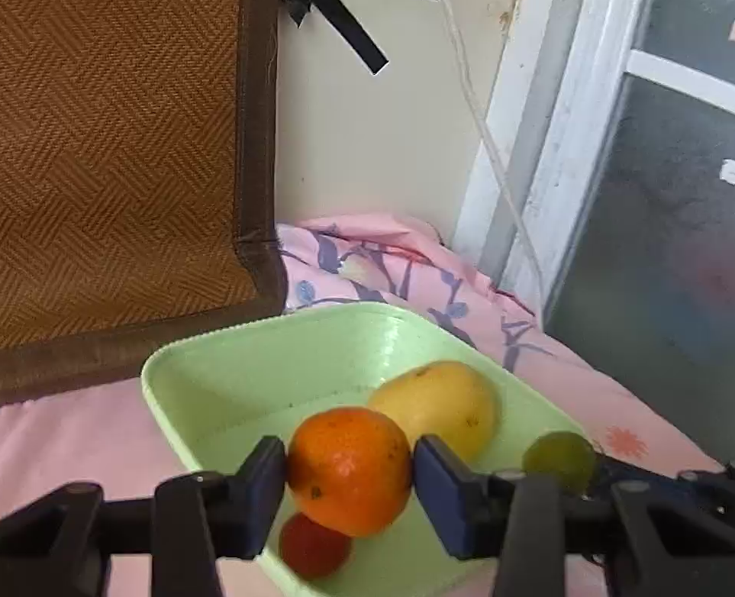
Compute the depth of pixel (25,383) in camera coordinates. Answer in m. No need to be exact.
Around 0.28 metres
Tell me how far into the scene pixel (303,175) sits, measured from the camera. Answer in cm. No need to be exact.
Around 46 centimetres
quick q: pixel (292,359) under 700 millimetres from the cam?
Yes
